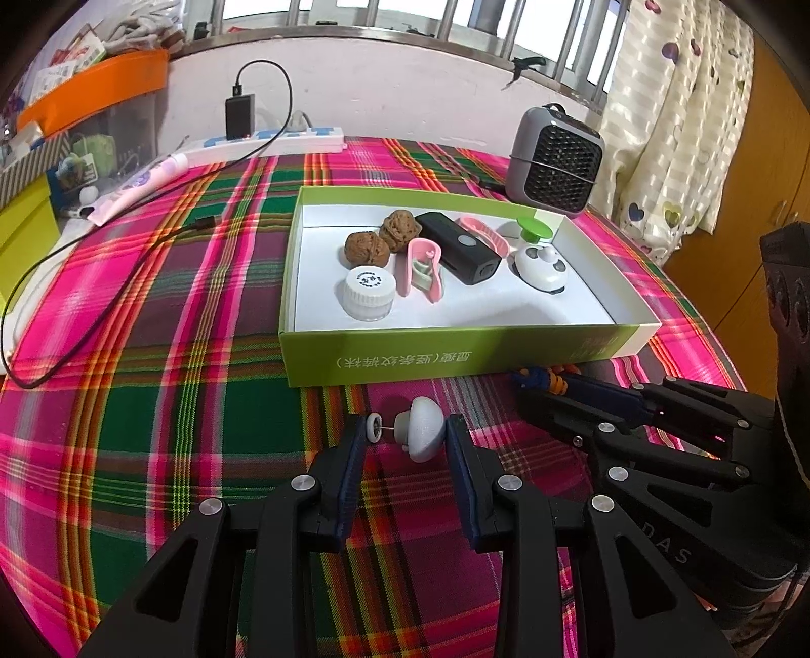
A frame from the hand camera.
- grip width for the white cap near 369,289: 2.6 cm
